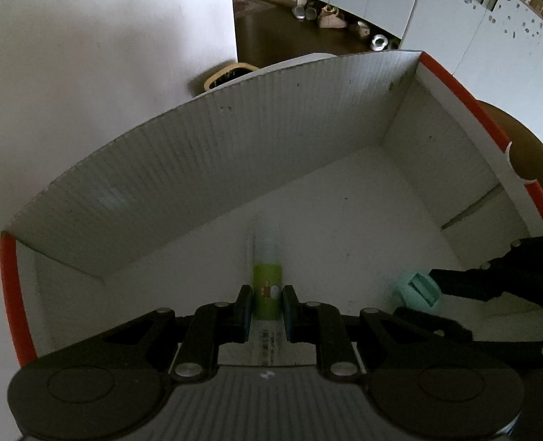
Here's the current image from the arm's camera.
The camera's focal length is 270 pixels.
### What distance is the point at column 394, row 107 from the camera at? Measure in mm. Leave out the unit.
169

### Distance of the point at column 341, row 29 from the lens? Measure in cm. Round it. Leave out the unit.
158

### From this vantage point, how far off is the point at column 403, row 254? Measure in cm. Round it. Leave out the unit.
18

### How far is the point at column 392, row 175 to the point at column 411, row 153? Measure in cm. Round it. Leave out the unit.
3

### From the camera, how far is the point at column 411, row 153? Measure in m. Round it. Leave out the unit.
0.19

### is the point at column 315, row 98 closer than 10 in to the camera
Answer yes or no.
Yes

